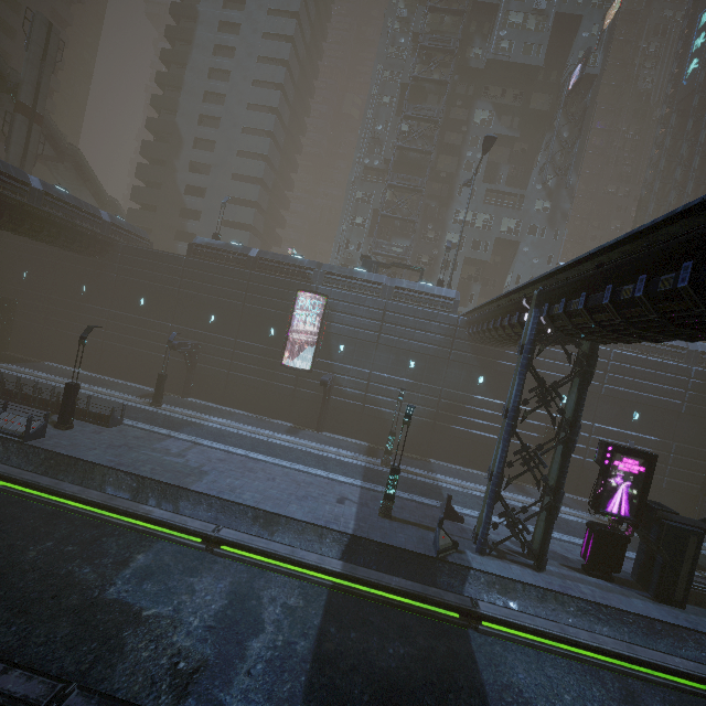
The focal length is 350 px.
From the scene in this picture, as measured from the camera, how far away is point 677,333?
393 inches

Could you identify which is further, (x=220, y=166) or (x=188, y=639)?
(x=220, y=166)

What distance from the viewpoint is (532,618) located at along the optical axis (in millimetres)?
12758

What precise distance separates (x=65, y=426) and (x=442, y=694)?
20.4 metres

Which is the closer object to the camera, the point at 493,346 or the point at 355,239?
the point at 493,346

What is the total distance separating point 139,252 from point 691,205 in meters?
35.7

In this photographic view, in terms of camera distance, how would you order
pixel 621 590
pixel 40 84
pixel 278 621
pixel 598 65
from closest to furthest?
1. pixel 278 621
2. pixel 621 590
3. pixel 40 84
4. pixel 598 65

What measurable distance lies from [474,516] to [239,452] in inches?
549

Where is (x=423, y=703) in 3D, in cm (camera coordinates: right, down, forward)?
(188, 938, 945)

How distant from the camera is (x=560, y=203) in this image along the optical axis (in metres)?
41.5

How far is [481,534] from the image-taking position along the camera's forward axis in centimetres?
1572

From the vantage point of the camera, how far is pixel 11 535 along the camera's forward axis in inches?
473

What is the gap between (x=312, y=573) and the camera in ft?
43.4

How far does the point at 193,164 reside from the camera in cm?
4603

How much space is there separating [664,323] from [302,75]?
60112 mm

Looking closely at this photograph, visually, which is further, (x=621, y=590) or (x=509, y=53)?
(x=509, y=53)

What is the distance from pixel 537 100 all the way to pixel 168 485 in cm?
5339

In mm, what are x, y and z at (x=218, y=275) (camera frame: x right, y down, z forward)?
(-11681, -6778, 30766)

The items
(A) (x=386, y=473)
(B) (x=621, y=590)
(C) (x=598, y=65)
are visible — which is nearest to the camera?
(B) (x=621, y=590)

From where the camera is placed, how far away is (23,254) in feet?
106

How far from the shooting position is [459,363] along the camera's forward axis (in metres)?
28.9

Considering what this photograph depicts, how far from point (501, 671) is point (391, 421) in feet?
62.2

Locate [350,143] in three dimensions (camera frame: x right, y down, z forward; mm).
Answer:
(-597, -45228, 76375)
